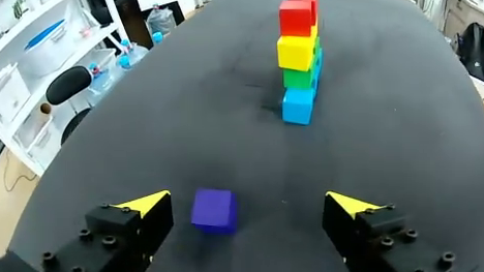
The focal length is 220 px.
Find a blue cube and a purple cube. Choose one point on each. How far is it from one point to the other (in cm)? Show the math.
Blue cube: at (297, 100), depth ≈ 22.5 cm
Purple cube: at (214, 206), depth ≈ 15.9 cm
Gap in the image plane ≈ 11.7 cm
Depth gap = 22.5 - 15.9 = 6.6 cm
Total distance = sqrt(gap in the image plane^2 + depth gap^2) = sqrt(11.7^2 + 6.6^2) = 13.4 cm
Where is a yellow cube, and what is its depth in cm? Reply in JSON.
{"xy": [295, 49], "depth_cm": 19.8}
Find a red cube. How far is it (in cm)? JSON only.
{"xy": [297, 20], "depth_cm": 19.4}
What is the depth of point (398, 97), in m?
0.252
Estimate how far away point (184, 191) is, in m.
0.202
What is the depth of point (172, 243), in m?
0.165
